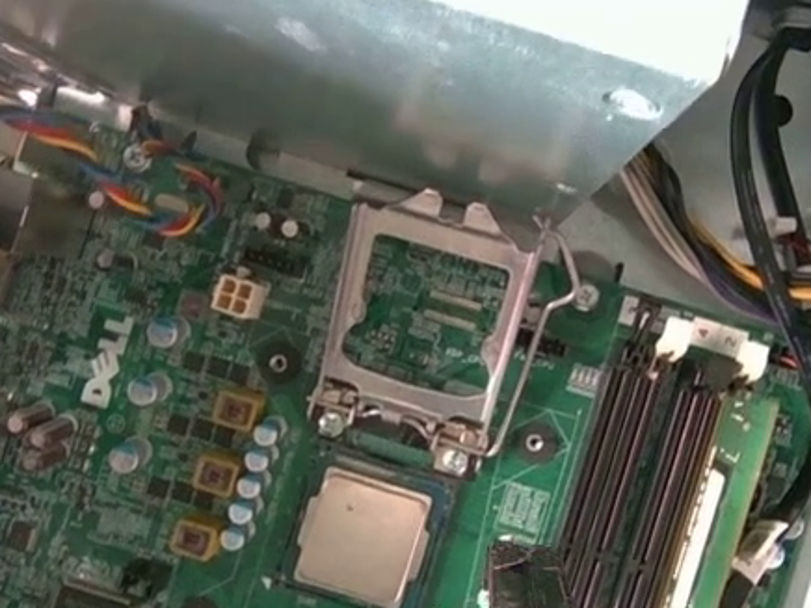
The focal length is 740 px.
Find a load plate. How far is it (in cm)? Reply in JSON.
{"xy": [430, 318], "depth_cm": 21.0}
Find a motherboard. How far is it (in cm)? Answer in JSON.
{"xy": [132, 447], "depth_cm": 20.2}
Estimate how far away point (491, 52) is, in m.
0.079
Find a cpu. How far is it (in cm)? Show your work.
Location: (369, 534)
Opposite edges: (303, 519), (421, 558)
Apparent size = sqrt((421 - 303)**2 + (558 - 519)**2) = 124 px
Real size ~ 3.4 cm
Depth = focal length * real size / apparent size = 740 * 3.4 / 124 = 20.3 cm
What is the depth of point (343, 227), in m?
0.210
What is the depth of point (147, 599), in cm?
20.6
